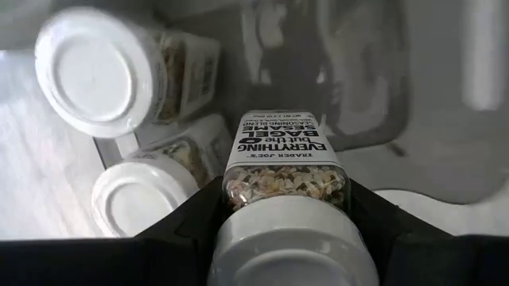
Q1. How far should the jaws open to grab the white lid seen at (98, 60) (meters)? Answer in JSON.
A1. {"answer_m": 0.048}

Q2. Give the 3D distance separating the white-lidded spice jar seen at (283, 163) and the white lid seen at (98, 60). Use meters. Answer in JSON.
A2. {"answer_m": 0.076}

